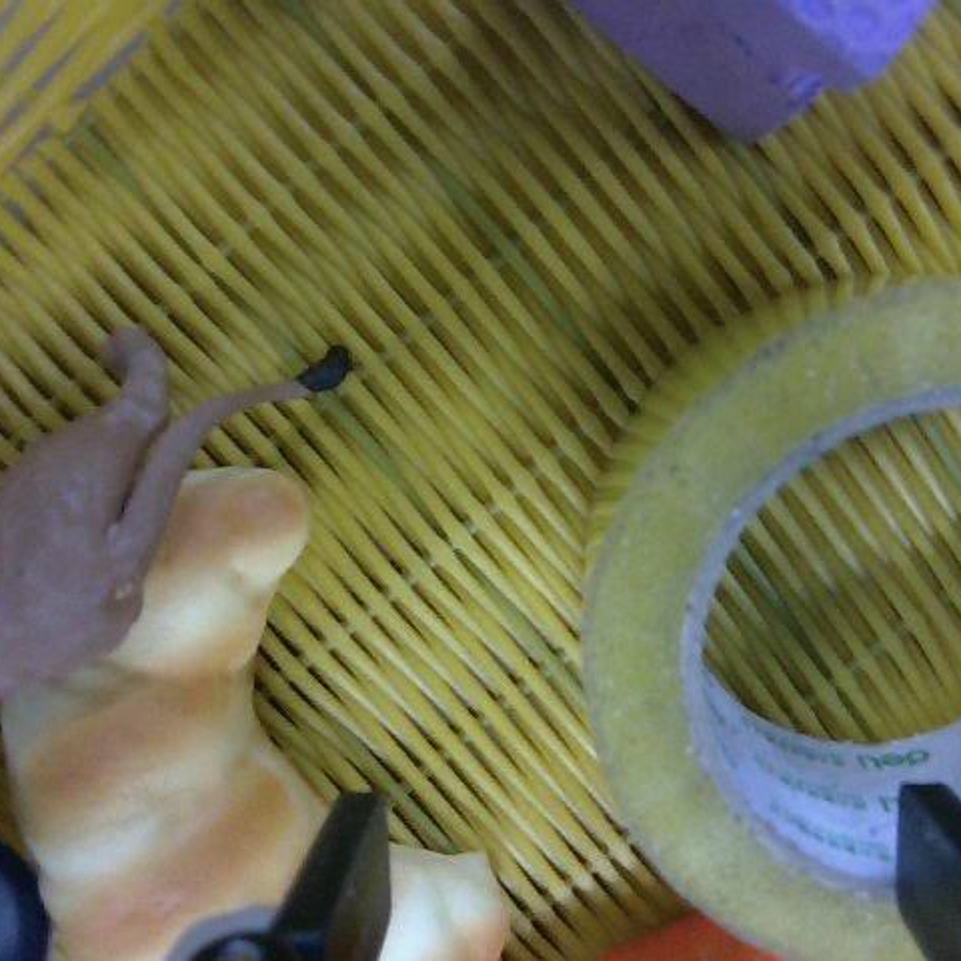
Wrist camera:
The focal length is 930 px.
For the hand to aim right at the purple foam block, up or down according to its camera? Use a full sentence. To point right at the purple foam block, the image-frame shift for the gripper is up.
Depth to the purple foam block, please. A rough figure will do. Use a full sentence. The purple foam block lies at roughly 12 centimeters from the camera.
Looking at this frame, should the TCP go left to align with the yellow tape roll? nope
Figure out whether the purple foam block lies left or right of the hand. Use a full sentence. To grasp the purple foam block, the jaws have to slide right.
